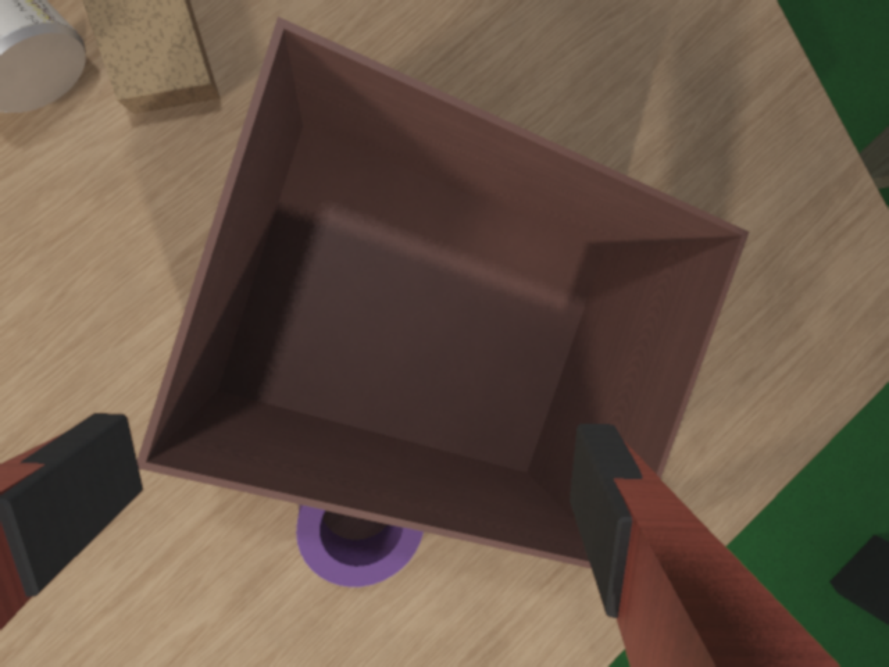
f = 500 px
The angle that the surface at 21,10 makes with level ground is 40°.
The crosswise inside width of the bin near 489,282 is 0.250 m.
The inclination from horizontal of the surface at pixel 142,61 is 0°.
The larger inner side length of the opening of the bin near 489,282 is 0.320 m.
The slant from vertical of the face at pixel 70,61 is 0°.
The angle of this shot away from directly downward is 14°.
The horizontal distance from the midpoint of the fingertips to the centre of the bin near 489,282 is 0.084 m.
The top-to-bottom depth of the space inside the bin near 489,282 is 0.180 m.
